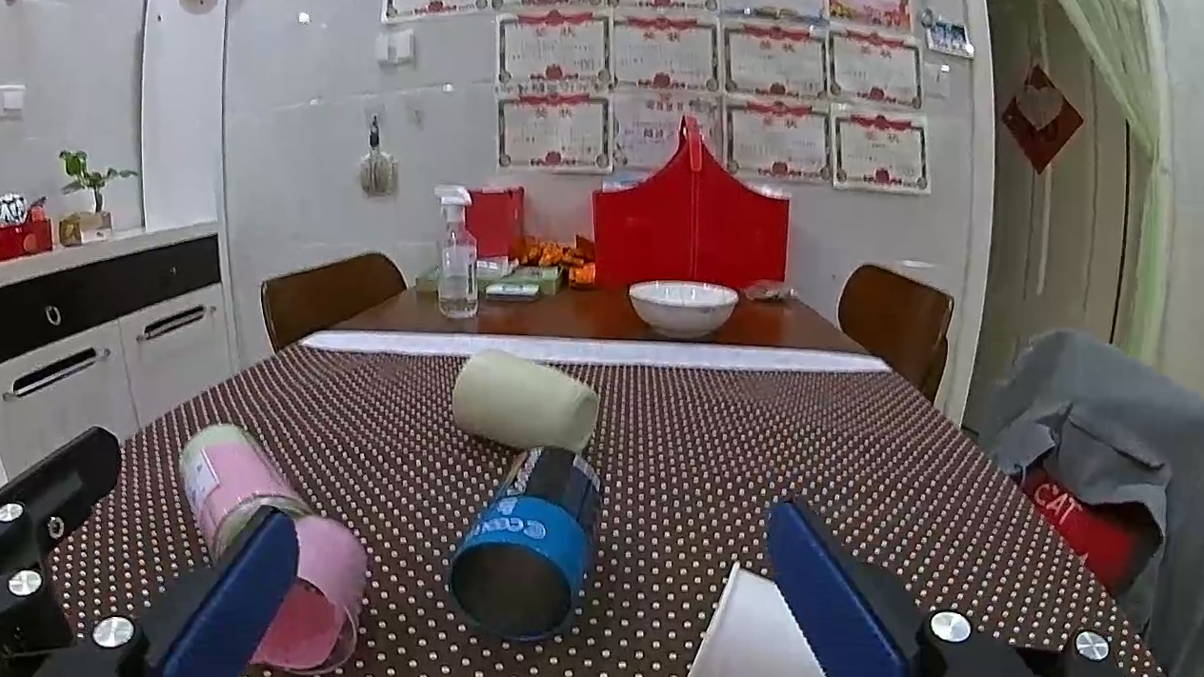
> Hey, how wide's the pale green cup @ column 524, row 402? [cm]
7 cm
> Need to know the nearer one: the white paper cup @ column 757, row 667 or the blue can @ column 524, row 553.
The white paper cup
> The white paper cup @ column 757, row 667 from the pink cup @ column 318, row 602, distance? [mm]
206 mm
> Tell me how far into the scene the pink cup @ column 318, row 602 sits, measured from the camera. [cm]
26 cm
